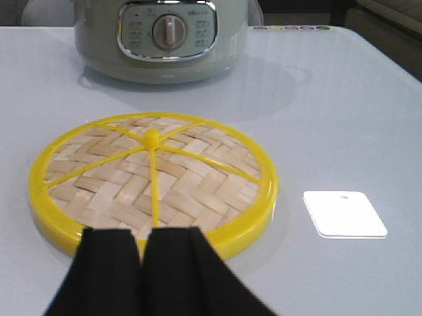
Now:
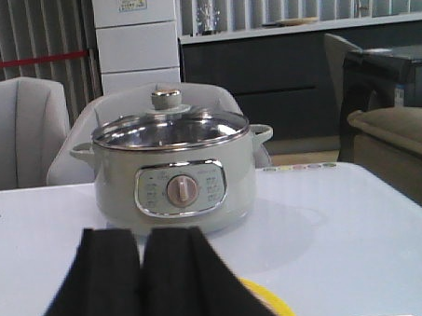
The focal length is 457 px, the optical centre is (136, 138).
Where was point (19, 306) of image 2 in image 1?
out of view
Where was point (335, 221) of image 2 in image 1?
[321, 81]
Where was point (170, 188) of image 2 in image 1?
[156, 28]
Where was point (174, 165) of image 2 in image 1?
[163, 2]
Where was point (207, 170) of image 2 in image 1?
[198, 11]
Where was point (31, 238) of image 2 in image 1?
[3, 73]
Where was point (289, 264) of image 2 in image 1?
[268, 116]
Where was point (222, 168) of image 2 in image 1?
[214, 11]
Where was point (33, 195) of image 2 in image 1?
[6, 33]
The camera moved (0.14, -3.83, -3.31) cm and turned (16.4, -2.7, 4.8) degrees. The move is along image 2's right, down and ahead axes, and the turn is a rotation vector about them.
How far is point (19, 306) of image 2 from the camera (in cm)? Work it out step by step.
Same point in image 1: out of view, so can't triangulate
Estimated depth ≈ 53.0 cm
